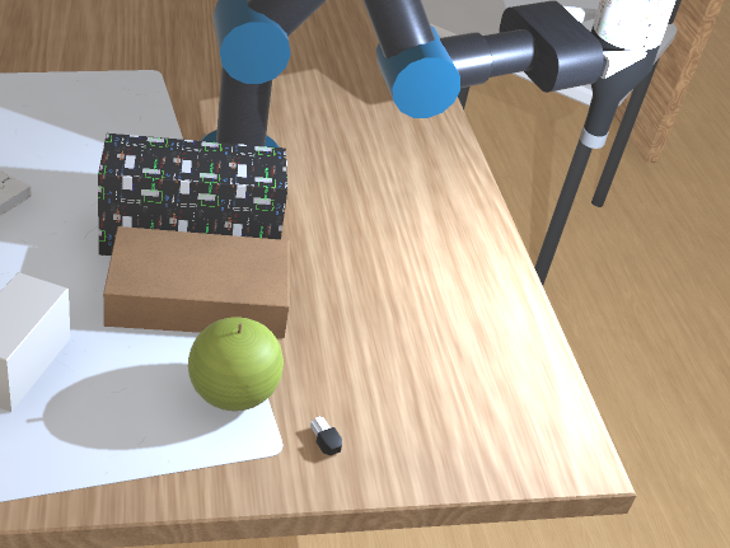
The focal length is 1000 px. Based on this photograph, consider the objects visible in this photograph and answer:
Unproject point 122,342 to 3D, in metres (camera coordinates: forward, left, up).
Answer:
(0.880, 0.212, -0.060)

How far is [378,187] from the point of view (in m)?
1.117

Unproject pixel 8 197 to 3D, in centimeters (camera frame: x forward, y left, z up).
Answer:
(98.2, 34.9, 7.5)

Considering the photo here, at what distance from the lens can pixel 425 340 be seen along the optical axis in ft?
3.093

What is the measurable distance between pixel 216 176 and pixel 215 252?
2.78 inches

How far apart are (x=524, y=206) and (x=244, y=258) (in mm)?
1352

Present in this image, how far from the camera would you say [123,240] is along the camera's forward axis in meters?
0.919

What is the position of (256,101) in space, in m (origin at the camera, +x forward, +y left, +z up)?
(1.007, 0.110, 0.175)

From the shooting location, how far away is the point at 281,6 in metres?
0.944

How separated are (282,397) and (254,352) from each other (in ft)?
0.249

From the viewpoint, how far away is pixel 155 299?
0.873m

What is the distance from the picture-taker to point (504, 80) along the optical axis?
2613 mm

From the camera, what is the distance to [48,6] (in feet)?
4.289

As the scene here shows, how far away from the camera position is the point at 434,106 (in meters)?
0.966

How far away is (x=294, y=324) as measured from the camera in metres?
0.931
